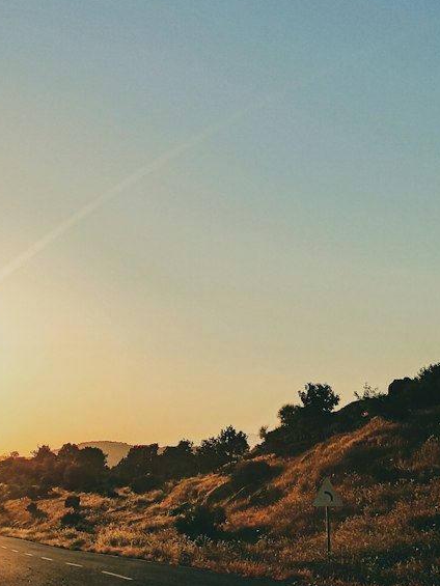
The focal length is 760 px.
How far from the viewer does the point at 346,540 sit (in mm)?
26838

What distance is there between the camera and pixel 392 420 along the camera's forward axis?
150 ft

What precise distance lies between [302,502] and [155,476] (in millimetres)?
45664

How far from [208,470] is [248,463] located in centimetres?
2594

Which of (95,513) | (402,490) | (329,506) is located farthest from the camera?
(95,513)

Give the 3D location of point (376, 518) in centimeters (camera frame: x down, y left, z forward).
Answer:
(789, -561, 2976)

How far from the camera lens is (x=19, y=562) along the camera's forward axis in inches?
994

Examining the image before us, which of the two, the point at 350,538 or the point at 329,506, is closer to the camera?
the point at 329,506

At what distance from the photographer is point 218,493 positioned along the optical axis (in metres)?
52.2

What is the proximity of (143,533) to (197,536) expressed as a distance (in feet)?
22.1

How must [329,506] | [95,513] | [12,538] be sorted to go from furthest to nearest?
[95,513]
[12,538]
[329,506]

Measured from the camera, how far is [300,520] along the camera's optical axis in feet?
118

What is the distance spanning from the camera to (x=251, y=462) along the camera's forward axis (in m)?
53.3

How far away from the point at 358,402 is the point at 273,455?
7.39 m

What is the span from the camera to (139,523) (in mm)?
49742

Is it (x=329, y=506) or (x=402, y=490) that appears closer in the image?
(x=329, y=506)

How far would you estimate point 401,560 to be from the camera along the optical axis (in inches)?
862

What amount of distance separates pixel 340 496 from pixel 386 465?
3859 millimetres

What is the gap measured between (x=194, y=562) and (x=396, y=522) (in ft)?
23.0

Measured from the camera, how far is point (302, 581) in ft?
63.7

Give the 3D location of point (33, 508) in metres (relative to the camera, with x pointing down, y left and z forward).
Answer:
(18.24, 16.36, 70.04)

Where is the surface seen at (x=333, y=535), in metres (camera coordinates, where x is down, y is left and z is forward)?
(8.42, -4.01, 29.45)

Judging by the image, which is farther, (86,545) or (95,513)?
(95,513)
